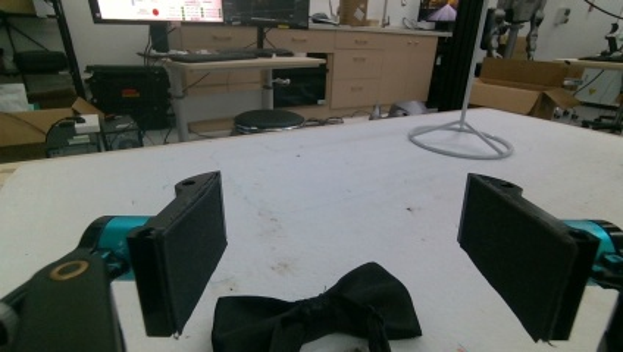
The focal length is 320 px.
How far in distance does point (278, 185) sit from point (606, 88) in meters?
5.220

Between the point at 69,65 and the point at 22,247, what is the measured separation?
2.784 m

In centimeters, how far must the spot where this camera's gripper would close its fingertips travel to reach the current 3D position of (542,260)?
6.2

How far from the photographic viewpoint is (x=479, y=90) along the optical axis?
1953 mm

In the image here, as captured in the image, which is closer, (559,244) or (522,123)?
(559,244)

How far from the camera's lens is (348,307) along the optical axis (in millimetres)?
151

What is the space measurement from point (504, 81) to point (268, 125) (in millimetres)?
1698

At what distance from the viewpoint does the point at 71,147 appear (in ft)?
3.965

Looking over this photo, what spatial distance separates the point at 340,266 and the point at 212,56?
143.8cm

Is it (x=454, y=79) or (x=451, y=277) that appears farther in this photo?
(x=454, y=79)

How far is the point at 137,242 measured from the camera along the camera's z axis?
63 millimetres

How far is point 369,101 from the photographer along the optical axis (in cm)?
319.0

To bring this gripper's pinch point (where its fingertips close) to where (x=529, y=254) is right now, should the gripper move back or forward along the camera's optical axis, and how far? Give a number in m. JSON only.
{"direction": "back", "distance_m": 0.041}

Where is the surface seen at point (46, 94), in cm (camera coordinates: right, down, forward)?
(-170.2, -52.4, 202.8)

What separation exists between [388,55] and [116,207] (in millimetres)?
3192

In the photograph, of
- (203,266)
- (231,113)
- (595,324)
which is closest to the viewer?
(203,266)

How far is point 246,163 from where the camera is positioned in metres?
0.353

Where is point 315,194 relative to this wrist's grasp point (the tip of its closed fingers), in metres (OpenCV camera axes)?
(-0.006, 0.009, 0.177)

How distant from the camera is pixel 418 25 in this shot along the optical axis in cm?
334.1

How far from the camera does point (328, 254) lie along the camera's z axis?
0.212 metres

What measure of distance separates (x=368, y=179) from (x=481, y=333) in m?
0.184

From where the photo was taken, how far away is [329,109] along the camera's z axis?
3019 mm

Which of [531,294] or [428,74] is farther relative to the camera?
[428,74]

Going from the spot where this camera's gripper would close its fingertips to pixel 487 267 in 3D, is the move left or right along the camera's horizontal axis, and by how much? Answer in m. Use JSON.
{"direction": "right", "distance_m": 0.040}

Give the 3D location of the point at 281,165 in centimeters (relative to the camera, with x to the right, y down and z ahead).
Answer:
(-3.3, -1.2, 35.1)

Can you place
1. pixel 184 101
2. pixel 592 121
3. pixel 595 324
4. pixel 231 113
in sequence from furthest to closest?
pixel 592 121
pixel 231 113
pixel 184 101
pixel 595 324

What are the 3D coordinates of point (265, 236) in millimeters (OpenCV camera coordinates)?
(-33, 43, 228)
